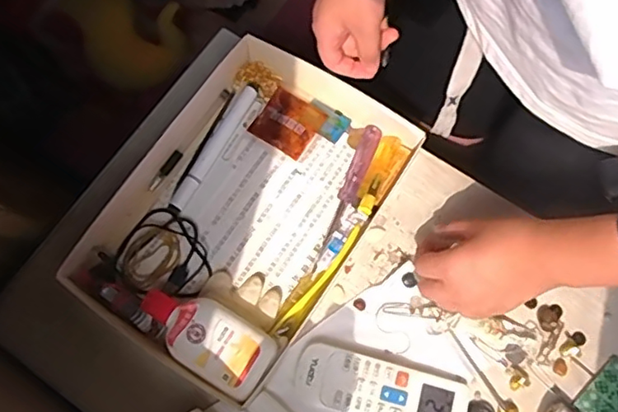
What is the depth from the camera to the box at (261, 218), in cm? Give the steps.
Opposite edges: (344, 83), (155, 350)
Real size across the line of sight ≈ 32.0 cm
Apparent size = √((344 - 155)² + (350 - 83)²) = 327 px
Focal length ≈ 590 px
Distance = focal length × real size / apparent size = 590 × 32.0 / 327 = 57.7 cm
